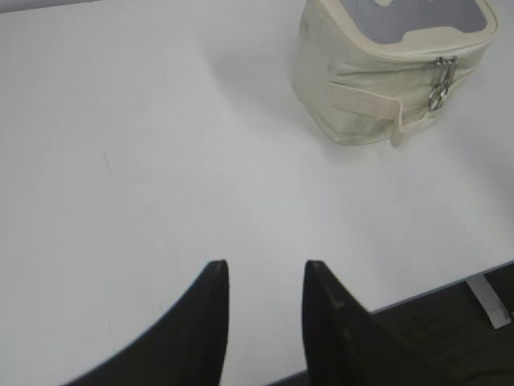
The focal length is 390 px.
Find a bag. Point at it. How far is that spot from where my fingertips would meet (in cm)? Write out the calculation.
Where the fingertips would meet: pixel (266, 296), depth ≈ 12.0 cm
Bag: pixel (379, 64), depth ≈ 35.1 cm
Forward = object depth − fingertip depth = 35.1 − 12.0 = 23.1 cm
Right of the fingertips ≈ 10.6 cm
Down from the fingertips ≈ -13.7 cm
Straight-line distance = √(forward² + right² + down²) = √(23.1² + 10.6² + (-13.7)²) = 28.9 cm
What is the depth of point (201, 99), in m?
0.476
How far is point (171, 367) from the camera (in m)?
0.067
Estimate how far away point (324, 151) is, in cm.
44.0
